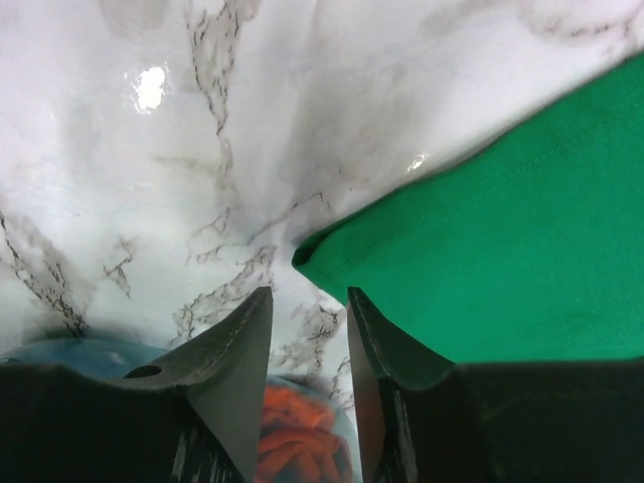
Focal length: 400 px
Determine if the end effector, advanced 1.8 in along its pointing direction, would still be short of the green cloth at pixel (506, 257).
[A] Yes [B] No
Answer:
B
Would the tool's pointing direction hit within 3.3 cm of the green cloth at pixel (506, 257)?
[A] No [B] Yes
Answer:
A
